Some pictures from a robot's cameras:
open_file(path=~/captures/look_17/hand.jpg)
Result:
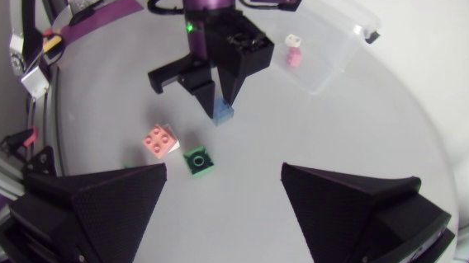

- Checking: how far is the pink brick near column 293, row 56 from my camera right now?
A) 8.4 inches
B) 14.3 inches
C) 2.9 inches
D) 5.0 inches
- B
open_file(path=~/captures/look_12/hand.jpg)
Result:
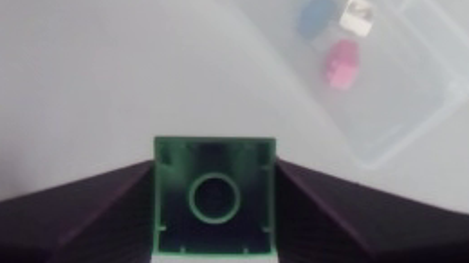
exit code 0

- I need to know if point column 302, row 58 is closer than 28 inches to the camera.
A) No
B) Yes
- B
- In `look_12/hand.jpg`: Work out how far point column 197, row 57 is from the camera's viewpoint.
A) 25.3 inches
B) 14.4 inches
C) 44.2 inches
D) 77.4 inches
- B
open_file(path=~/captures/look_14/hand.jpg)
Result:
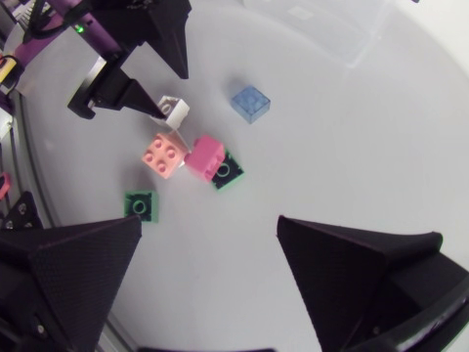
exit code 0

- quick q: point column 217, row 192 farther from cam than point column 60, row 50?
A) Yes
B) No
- B
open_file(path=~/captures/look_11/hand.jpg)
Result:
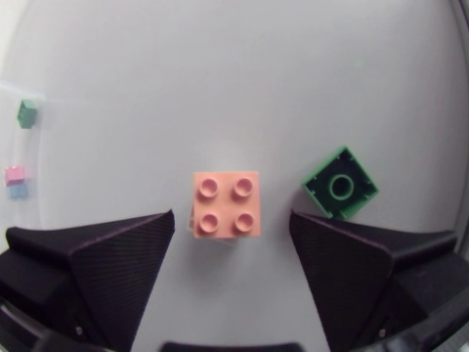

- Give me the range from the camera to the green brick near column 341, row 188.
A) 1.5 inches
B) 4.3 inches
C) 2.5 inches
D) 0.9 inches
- B
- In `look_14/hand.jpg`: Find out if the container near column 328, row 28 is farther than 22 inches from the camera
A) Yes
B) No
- B
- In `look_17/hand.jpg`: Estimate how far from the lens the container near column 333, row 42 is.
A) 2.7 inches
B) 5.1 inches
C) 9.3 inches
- C
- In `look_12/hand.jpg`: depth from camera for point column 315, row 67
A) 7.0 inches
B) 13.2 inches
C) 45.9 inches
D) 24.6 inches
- B
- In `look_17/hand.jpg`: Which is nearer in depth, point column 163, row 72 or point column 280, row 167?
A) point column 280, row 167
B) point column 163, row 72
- B
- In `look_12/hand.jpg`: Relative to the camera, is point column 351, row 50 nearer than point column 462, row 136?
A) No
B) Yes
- B
